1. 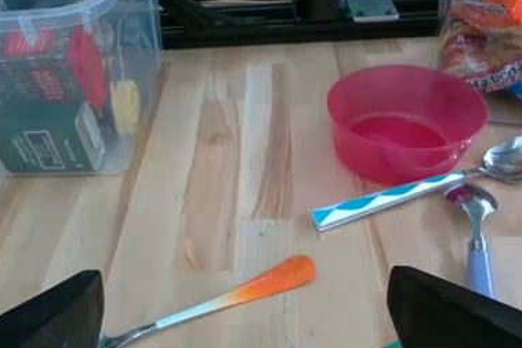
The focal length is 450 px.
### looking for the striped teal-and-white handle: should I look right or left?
right

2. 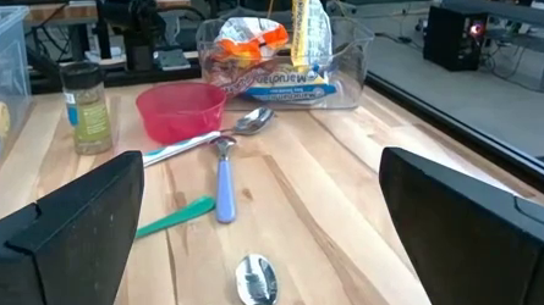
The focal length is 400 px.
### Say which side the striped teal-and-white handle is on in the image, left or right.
left

